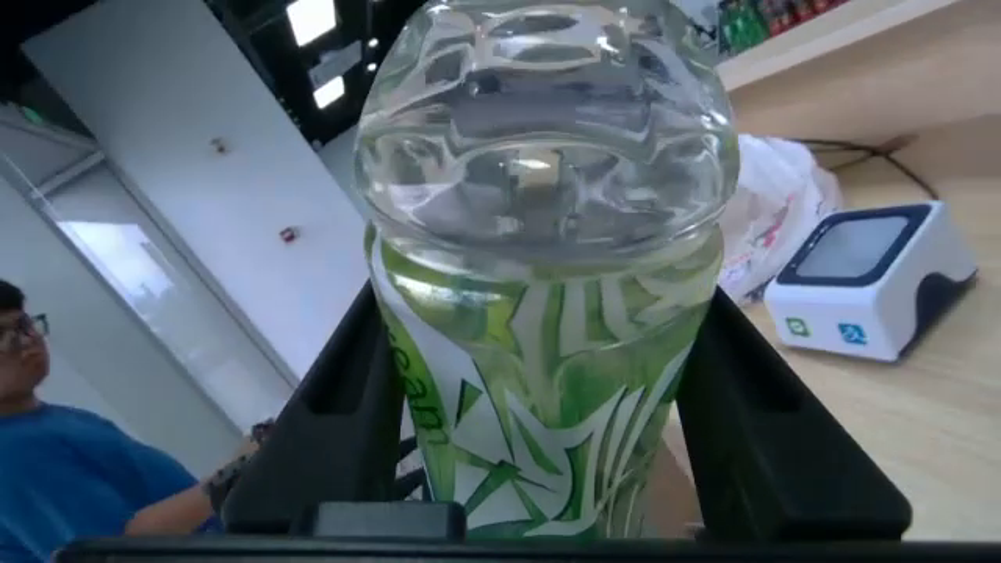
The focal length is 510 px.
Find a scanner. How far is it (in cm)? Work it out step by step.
Location: (868, 282)
Endpoints: (815, 230), (919, 323)
Span in pixels = sqrt((919 - 815)**2 + (323 - 230)**2) = 140 px
Actual span ~ 10.3 cm
Distance = focal length * actual span / span in pixels = 510 * 10.3 / 140 = 37.5 cm
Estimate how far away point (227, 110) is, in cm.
327.2
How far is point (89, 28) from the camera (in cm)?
309.3
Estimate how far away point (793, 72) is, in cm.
72.3
